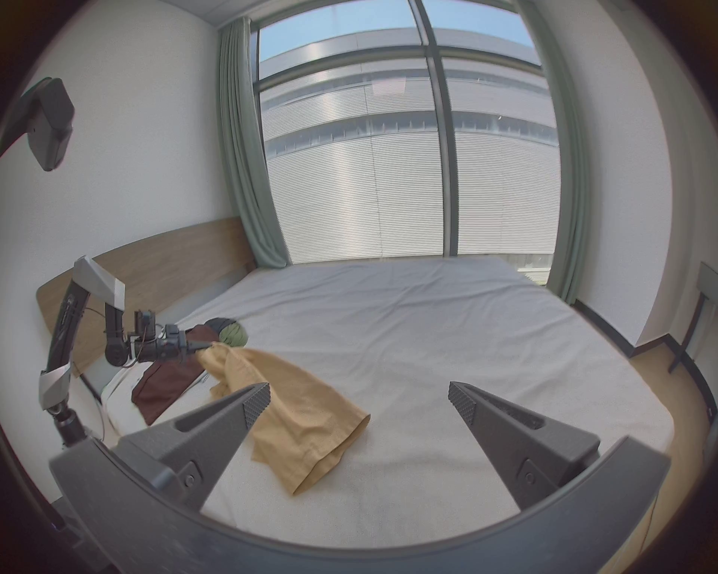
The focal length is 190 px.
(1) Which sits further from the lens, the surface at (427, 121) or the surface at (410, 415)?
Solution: surface at (427, 121)
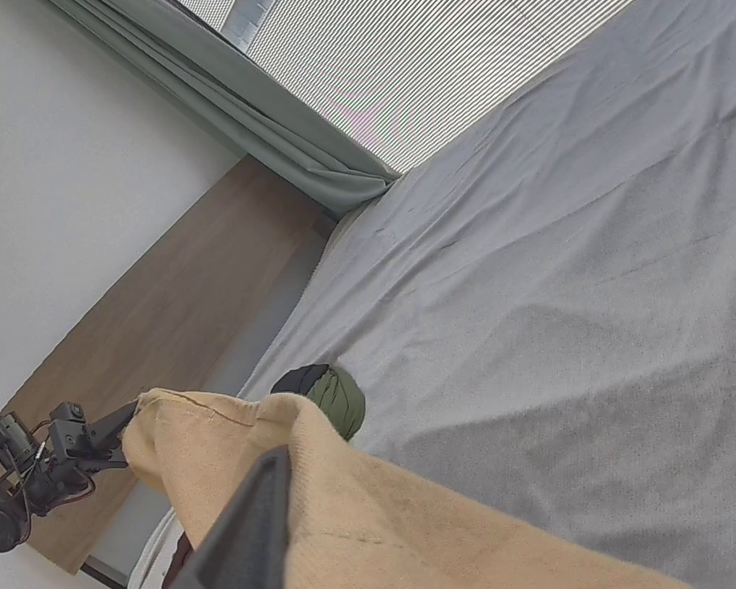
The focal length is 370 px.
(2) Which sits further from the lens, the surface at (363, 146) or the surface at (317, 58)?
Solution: surface at (363, 146)
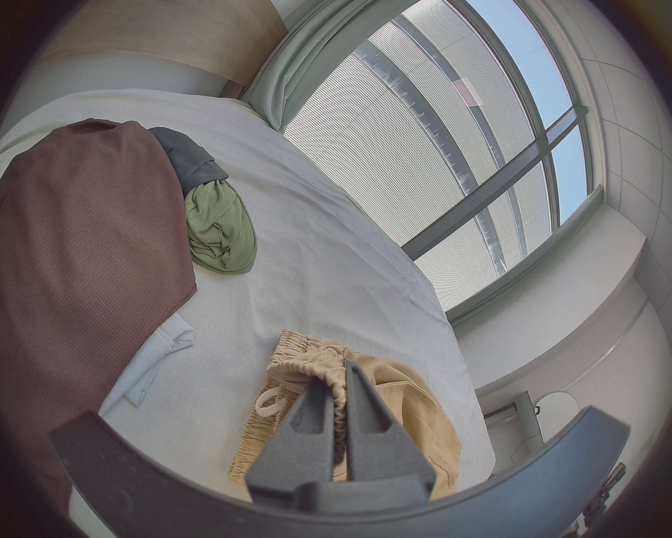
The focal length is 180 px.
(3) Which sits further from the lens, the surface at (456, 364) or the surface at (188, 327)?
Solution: surface at (456, 364)
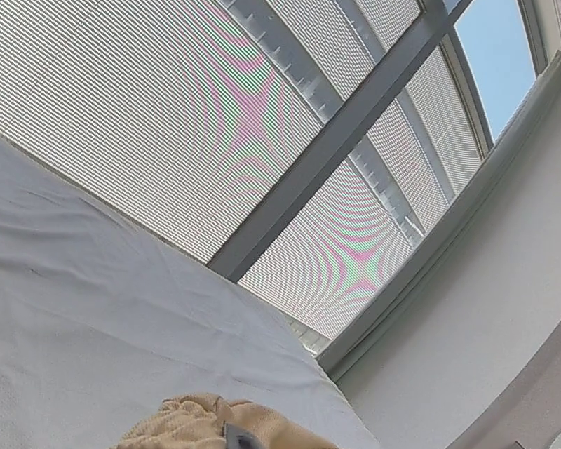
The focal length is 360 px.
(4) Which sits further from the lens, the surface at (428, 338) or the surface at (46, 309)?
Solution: surface at (428, 338)
